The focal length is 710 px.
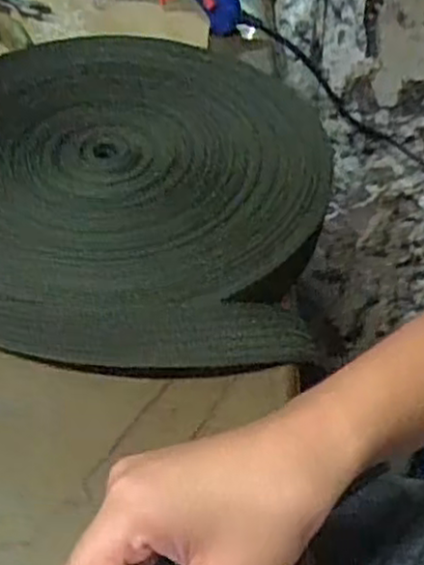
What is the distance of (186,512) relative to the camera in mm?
235

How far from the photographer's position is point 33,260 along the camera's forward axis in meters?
0.366

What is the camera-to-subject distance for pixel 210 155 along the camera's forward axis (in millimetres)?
432

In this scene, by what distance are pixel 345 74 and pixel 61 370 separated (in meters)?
0.359

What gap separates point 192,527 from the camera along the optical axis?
0.767 ft

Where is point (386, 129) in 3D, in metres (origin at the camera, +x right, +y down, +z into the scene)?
(0.144, -0.122, 0.620)

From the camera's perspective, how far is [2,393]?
0.349 m

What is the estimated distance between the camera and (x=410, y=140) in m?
0.627

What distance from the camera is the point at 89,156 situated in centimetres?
43.3

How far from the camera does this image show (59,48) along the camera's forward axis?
51.1cm

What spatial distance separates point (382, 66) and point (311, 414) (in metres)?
0.390

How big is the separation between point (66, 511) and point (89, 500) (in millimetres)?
12

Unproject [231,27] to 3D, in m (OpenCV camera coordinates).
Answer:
(0.015, -0.196, 0.598)

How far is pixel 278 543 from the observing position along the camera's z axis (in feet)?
0.783

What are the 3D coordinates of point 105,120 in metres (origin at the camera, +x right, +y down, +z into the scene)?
(-0.064, -0.095, 0.449)

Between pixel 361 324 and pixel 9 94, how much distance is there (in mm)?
477

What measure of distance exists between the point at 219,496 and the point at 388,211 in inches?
19.27
